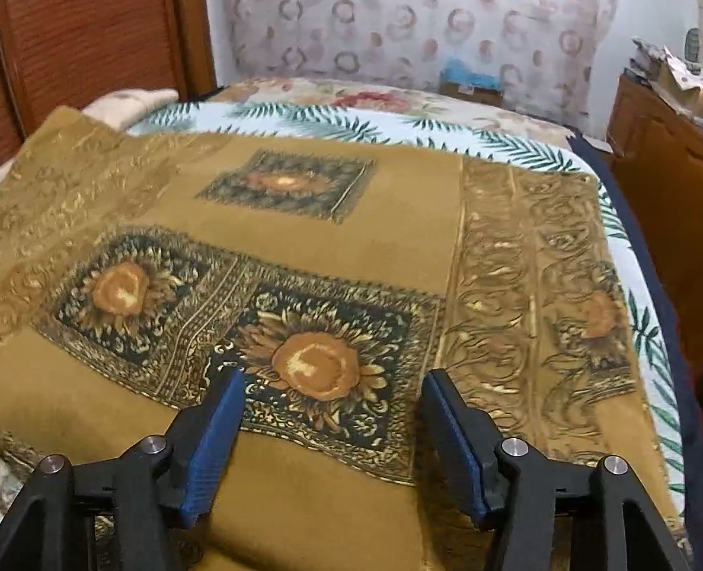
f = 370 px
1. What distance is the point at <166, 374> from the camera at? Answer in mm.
132 mm.
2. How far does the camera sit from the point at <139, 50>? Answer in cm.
89.5 cm.
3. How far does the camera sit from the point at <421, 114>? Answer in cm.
110.2 cm.
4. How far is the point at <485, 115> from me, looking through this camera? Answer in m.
1.154 m.
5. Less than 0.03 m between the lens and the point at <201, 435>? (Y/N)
N.
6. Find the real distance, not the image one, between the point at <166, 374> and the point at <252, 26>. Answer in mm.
2347 mm.
